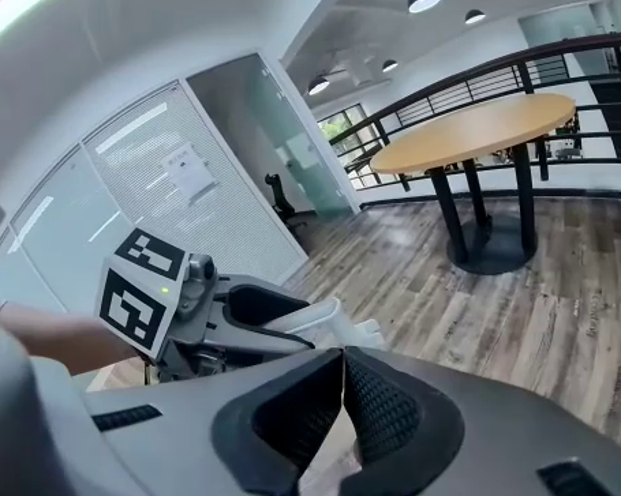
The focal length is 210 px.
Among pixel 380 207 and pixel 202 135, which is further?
pixel 380 207

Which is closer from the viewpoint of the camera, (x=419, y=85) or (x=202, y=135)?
(x=202, y=135)

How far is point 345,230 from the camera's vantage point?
2392mm

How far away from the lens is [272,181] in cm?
317.6

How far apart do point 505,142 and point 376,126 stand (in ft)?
5.576

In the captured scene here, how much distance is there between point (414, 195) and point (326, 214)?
58.98 inches

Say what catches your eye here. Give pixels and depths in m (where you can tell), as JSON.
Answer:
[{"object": "round table", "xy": [478, 131], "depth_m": 0.507}, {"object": "railing", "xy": [512, 85]}]

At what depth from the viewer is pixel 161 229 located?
1723 millimetres

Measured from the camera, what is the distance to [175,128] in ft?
5.512

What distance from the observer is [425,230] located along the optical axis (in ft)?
4.819

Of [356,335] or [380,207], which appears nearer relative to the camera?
[356,335]

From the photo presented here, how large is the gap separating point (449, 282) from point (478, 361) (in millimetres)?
481

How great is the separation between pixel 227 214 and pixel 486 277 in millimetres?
2130

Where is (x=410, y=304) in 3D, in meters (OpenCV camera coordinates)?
(0.558, 0.328, 1.062)

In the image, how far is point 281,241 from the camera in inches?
88.86

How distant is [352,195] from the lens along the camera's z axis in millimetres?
2548

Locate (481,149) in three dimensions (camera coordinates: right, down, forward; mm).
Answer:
(456, -275, 413)

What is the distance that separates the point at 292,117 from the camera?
7.295 ft
